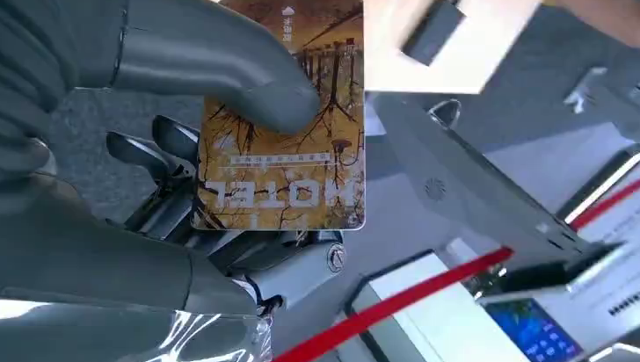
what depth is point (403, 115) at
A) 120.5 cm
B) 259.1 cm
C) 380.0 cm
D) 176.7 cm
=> D
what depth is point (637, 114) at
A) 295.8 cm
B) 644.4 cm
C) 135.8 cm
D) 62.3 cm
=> A
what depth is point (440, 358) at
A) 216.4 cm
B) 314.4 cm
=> B
